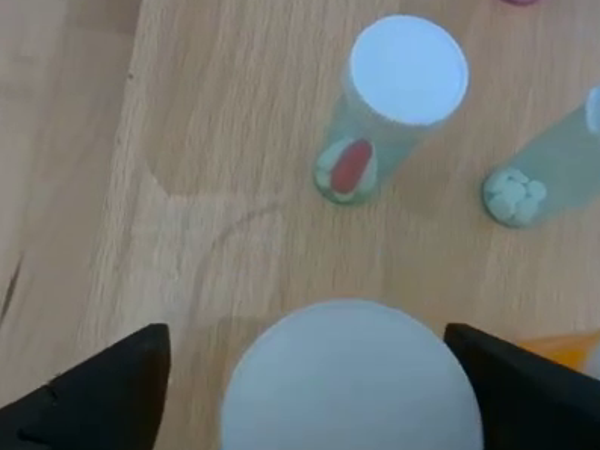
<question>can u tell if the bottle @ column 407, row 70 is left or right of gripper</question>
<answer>right</answer>
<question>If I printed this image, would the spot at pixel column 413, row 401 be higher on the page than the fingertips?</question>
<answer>no</answer>
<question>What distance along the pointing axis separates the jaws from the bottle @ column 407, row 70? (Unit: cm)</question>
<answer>approx. 1.7 cm</answer>
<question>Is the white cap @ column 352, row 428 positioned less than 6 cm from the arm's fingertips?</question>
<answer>yes</answer>
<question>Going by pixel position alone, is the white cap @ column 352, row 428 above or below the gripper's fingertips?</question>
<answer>below</answer>
